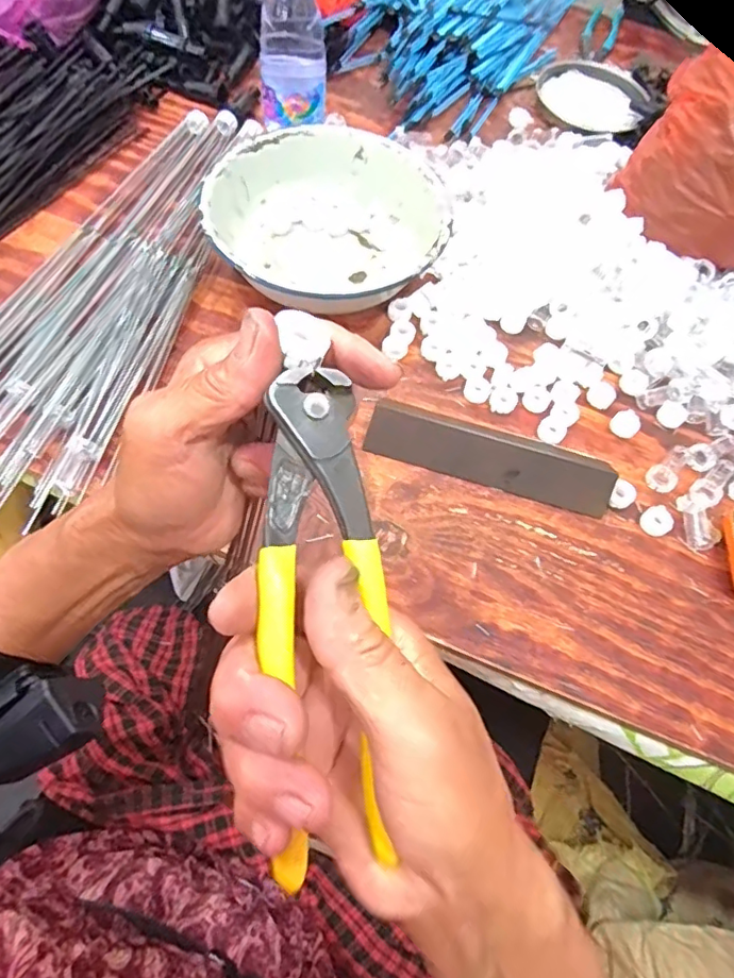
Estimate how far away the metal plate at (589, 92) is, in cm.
71.4
